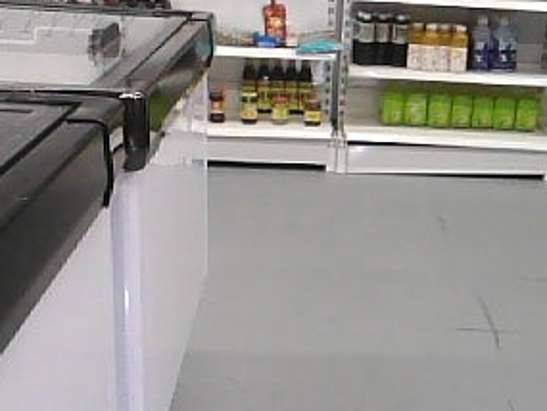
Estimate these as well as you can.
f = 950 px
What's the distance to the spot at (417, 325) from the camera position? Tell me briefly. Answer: The distance from the camera to the spot at (417, 325) is 2484 millimetres.
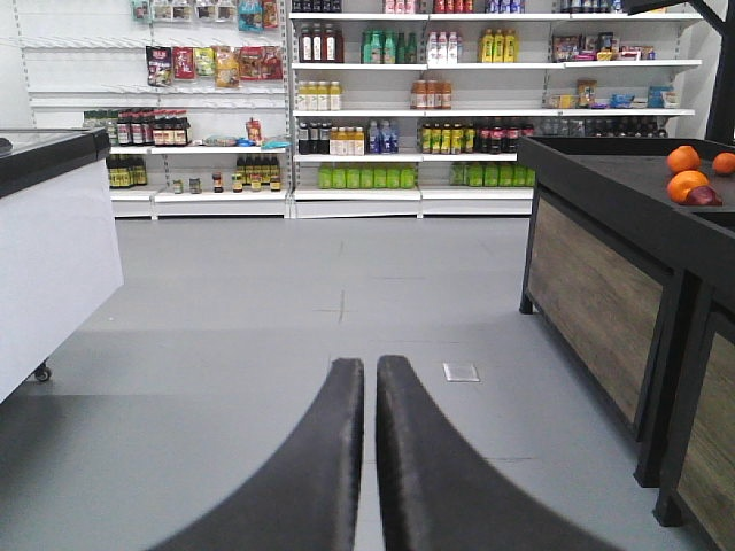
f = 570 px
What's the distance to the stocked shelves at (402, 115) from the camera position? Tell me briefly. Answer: The distance from the camera to the stocked shelves at (402, 115) is 3837 millimetres.
